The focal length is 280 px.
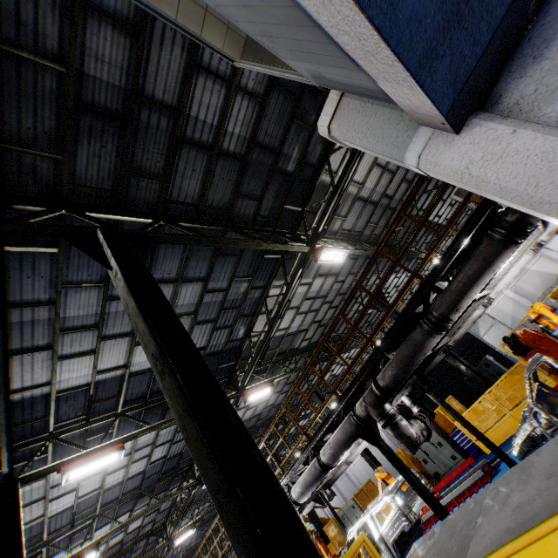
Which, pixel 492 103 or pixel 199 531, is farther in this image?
pixel 199 531

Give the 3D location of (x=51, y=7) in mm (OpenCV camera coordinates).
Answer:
(-3323, -3974, 4082)

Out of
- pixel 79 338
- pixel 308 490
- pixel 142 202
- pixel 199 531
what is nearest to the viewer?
pixel 142 202

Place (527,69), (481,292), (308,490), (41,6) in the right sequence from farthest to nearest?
1. (308,490)
2. (481,292)
3. (41,6)
4. (527,69)

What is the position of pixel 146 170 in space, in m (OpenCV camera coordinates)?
(-2.90, -2.37, 6.09)

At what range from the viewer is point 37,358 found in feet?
23.1

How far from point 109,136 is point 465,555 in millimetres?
6986

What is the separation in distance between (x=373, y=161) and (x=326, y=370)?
802 centimetres

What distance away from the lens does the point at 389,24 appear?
138 cm

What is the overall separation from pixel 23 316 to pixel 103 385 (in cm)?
368

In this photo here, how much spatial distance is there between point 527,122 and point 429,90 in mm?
991

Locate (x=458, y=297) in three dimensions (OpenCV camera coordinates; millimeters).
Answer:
(3309, 346, 5152)

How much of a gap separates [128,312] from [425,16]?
14.0 ft

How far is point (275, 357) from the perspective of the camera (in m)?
15.3

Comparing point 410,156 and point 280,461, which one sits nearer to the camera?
point 410,156

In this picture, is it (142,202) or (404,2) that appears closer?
(404,2)

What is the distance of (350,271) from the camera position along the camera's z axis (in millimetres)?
14930

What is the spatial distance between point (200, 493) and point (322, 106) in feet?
84.9

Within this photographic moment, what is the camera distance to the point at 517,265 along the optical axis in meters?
8.12

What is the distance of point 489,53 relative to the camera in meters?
2.03

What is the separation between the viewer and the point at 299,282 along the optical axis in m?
12.5

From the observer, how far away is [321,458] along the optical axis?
297 inches

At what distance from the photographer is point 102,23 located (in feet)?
14.7
